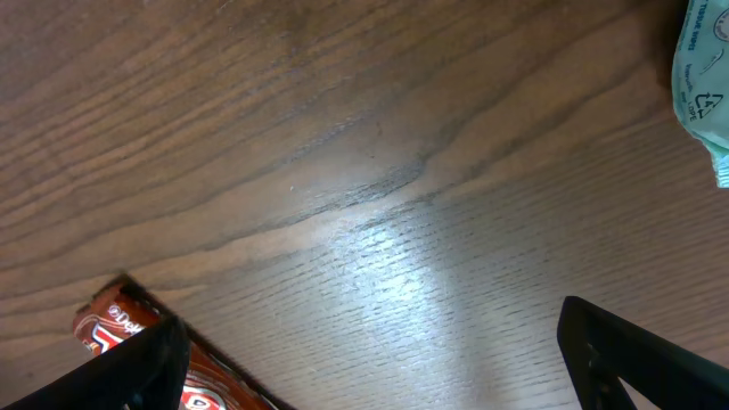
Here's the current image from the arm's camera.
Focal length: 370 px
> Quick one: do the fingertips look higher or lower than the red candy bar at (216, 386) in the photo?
The fingertips are higher in the photo.
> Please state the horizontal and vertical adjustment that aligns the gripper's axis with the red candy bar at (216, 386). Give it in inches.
The gripper should go 3.4in left and 4.8in down.
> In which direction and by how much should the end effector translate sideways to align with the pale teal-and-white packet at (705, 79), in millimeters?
Probably 129mm right.
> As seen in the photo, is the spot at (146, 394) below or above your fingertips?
The spot at (146, 394) appears below the fingertips in the photo.
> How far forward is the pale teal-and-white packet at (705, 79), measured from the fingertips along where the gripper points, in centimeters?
Looks like 7.4cm.
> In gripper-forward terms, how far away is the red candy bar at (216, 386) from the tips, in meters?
0.083m from the fingertips.
